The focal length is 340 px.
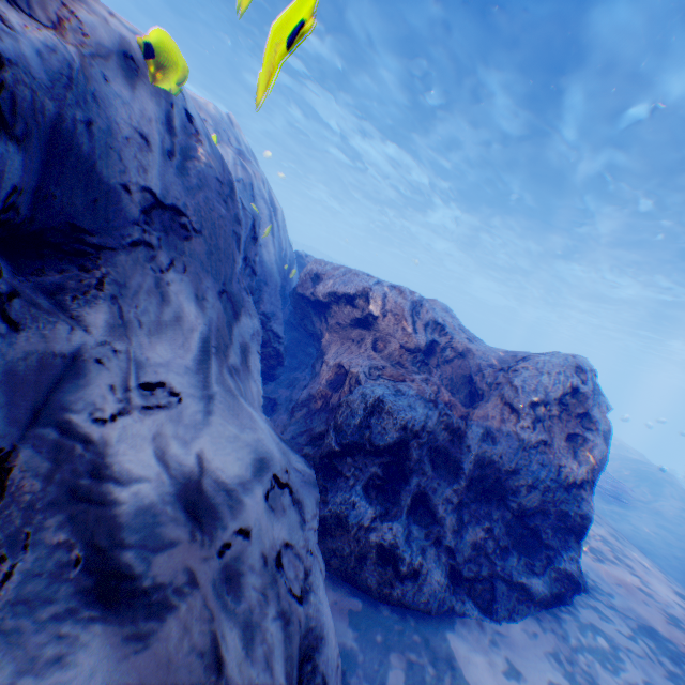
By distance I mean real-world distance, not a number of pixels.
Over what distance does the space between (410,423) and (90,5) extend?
4522 millimetres

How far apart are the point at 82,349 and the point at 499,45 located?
15378 millimetres

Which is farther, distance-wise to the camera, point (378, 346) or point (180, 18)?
point (180, 18)

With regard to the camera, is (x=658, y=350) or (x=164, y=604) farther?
(x=658, y=350)

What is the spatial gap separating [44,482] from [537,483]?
4631 millimetres

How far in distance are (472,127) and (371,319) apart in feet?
51.6

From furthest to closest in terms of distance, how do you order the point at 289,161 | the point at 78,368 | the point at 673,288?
the point at 289,161, the point at 673,288, the point at 78,368

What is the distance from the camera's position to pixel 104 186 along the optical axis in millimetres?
2246

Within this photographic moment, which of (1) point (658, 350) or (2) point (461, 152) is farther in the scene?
(1) point (658, 350)

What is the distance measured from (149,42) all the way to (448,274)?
177ft

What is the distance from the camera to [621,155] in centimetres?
1376

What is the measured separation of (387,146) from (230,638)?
24730 mm

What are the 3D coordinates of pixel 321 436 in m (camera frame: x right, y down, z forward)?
(-0.25, 1.12, 4.08)

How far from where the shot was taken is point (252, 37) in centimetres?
1720

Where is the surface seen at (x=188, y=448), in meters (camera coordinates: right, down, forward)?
(-0.88, 0.61, 1.96)

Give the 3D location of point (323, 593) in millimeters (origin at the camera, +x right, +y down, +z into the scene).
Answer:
(-126, 1695, 2312)

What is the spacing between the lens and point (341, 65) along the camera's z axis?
16.2m

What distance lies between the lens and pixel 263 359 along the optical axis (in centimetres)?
645

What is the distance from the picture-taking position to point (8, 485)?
147 cm

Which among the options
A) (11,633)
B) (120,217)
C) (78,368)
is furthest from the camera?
(120,217)

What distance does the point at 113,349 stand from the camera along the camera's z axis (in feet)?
6.48

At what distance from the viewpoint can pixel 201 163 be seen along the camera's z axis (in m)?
3.18

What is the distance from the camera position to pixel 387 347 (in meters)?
5.35
